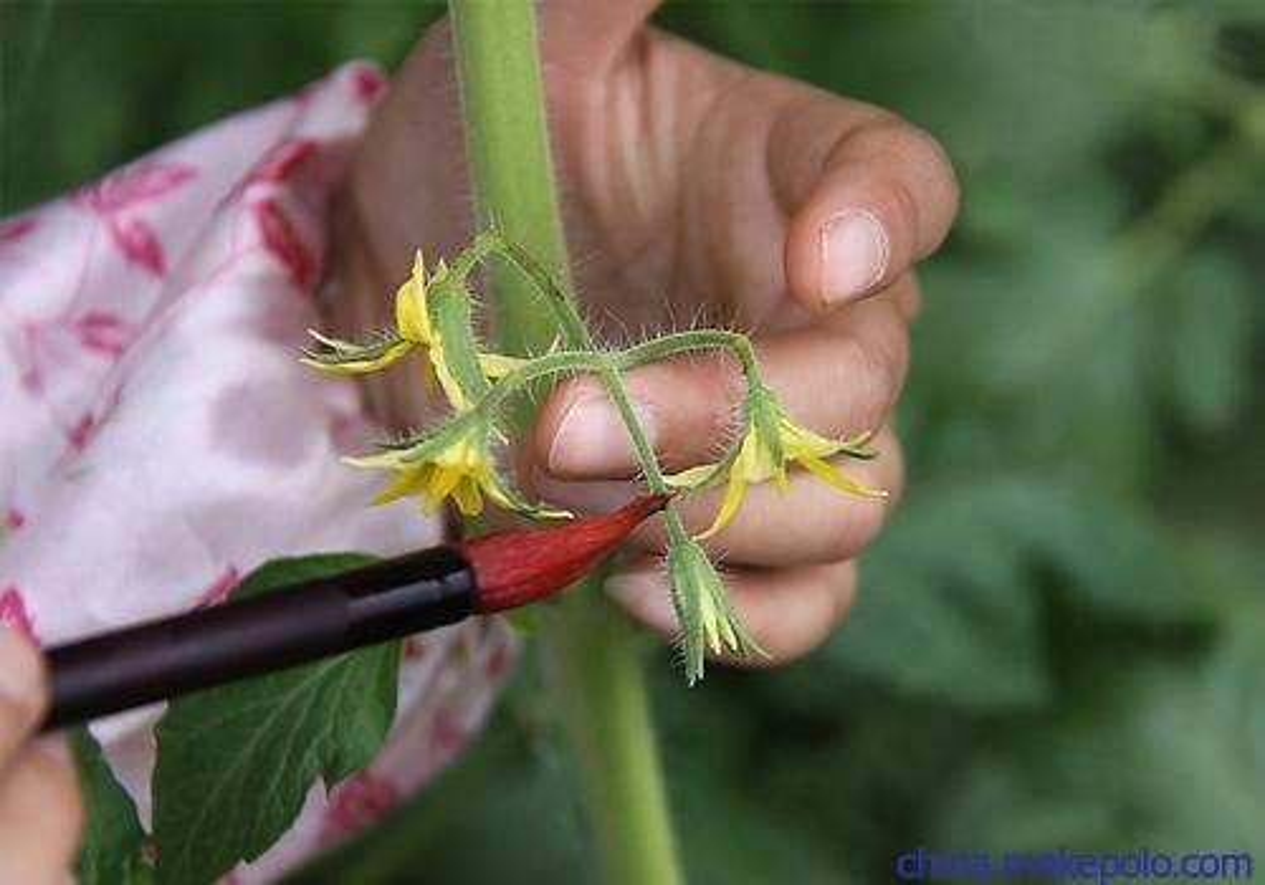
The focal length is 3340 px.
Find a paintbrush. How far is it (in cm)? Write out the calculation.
Position in the image: (325, 618)
Edges: (51, 694), (664, 501)
Size in pixels = sqrt((664 - 51)**2 + (694 - 501)**2) = 643 px
Physical size ~ 6.9 cm
Distance from the camera = focal length * physical size / size in pixels = 3340 * 6.9 / 643 = 35.8 cm
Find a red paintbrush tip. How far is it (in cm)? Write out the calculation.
Position in the image: (547, 555)
Edges: (479, 585), (666, 501)
Size in pixels = sqrt((666 - 479)**2 + (585 - 501)**2) = 205 px
Physical size ~ 2.3 cm
Distance from the camera = focal length * physical size / size in pixels = 3340 * 2.3 / 205 = 37.5 cm
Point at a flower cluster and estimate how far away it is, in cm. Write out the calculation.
Position in the image: (512, 375)
Edges: (314, 335), (876, 496)
Size in pixels = sqrt((876 - 314)**2 + (496 - 335)**2) = 585 px
Physical size ~ 6.9 cm
Distance from the camera = focal length * physical size / size in pixels = 3340 * 6.9 / 585 = 39.4 cm
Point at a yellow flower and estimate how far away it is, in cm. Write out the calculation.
Position in the image: (408, 340)
Edges: (309, 332), (519, 360)
Size in pixels = sqrt((519 - 309)**2 + (360 - 332)**2) = 212 px
Physical size ~ 2.5 cm
Distance from the camera = focal length * physical size / size in pixels = 3340 * 2.5 / 212 = 39.4 cm
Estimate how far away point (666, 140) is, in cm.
54.6
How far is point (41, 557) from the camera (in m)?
0.508
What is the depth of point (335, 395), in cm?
54.8
